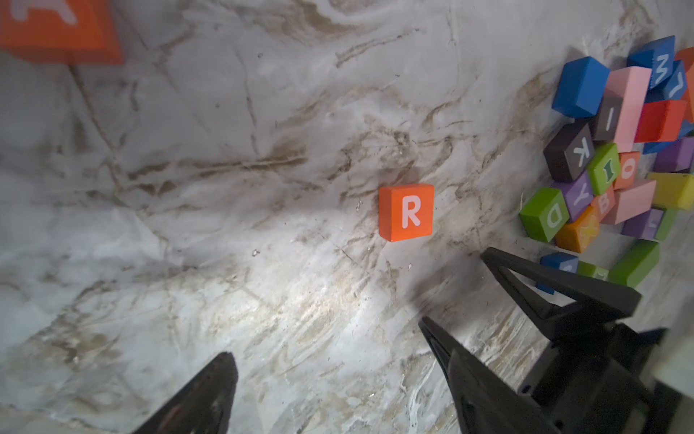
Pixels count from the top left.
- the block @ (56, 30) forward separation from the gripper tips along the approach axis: 4 cm
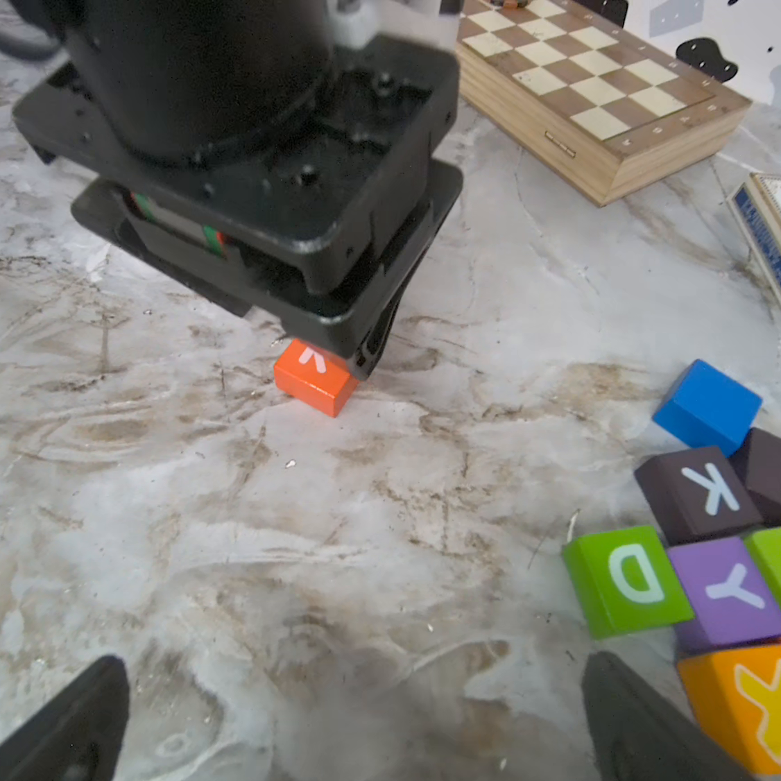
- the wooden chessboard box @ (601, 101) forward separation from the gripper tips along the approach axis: 27 cm
